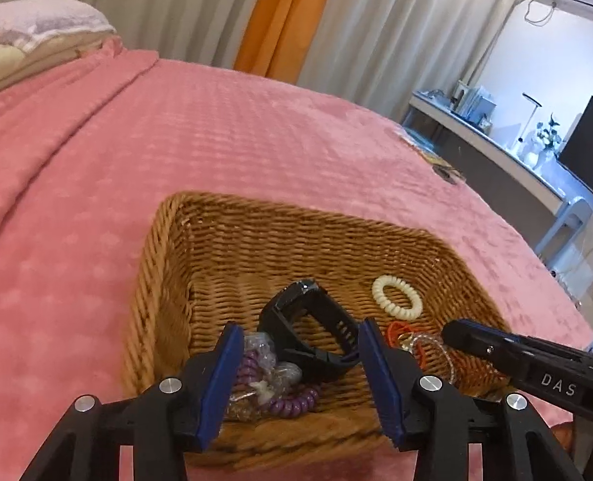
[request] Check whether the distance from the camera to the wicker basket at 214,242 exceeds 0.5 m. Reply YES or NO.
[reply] NO
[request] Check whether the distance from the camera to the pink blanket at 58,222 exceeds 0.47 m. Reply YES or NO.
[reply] NO
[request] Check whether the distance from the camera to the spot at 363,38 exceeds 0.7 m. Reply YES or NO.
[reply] YES
